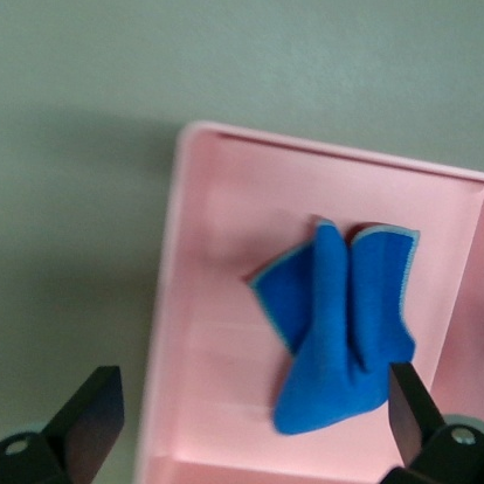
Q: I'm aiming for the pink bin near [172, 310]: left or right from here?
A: left
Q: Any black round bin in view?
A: No
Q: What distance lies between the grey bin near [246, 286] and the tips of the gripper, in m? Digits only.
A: Grey bin not visible
